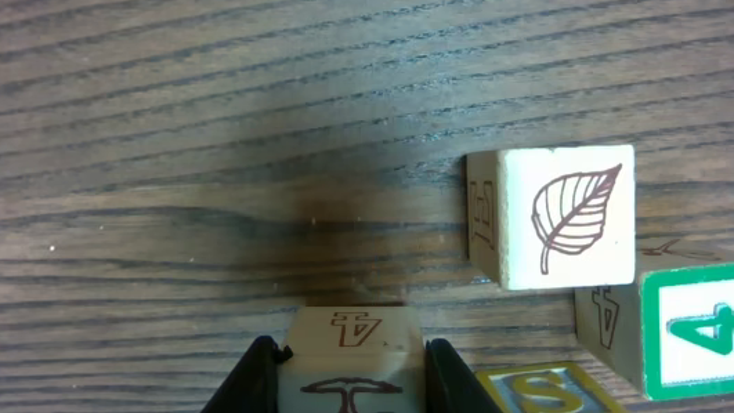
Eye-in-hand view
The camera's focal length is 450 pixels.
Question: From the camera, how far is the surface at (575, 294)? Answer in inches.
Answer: Roughly 5.0 in from the viewpoint.

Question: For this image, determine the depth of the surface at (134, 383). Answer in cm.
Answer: Somewhere near 12.5 cm.

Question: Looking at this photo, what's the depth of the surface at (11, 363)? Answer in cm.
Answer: About 12.3 cm from the camera.

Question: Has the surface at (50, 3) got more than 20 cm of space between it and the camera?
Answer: Nope

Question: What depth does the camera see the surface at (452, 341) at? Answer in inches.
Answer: Roughly 5.0 in from the viewpoint.

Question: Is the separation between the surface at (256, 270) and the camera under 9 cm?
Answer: Nope

